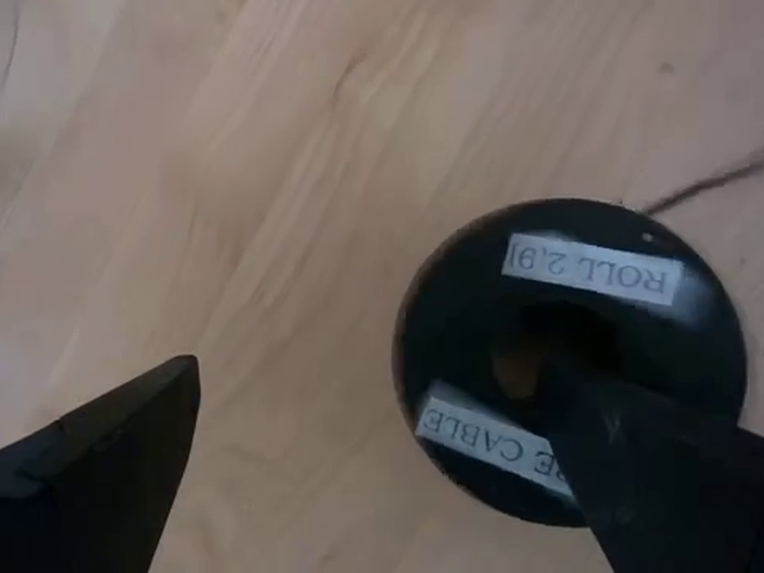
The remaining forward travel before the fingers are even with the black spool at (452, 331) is 1.9 centimeters.
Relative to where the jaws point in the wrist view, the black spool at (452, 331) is 0.3 centimeters up.
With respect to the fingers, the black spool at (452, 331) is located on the right.
